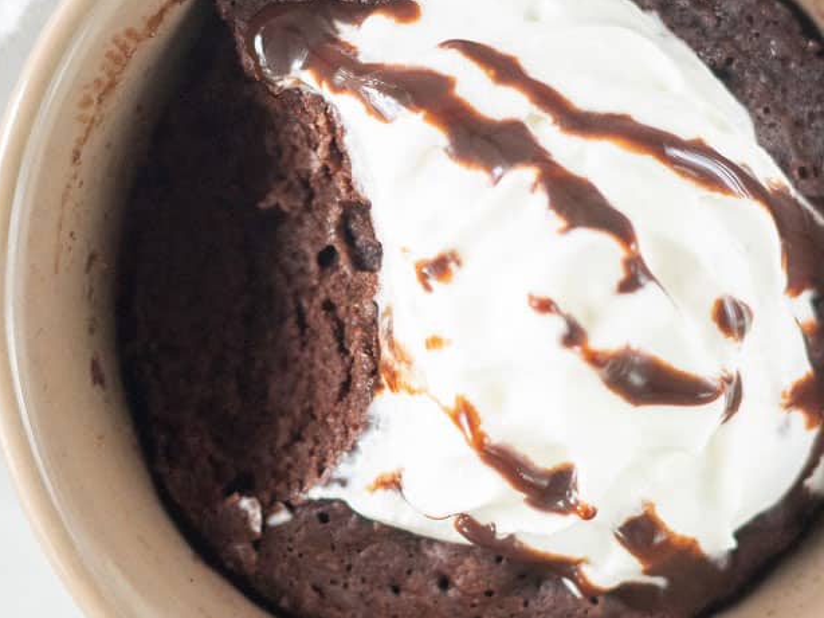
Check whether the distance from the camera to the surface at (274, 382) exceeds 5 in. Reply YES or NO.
YES
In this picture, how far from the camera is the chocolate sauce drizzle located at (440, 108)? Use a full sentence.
The depth of the chocolate sauce drizzle located at (440, 108) is 9.0 in.
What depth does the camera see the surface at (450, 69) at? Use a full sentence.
The surface at (450, 69) lies at roughly 9.0 in from the camera.
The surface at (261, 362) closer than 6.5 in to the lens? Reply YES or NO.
NO
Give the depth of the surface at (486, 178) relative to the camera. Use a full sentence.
The surface at (486, 178) is at a depth of 8.9 in.
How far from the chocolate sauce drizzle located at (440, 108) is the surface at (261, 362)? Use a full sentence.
The direct distance between the surface at (261, 362) and the chocolate sauce drizzle located at (440, 108) works out to 1.4 in.
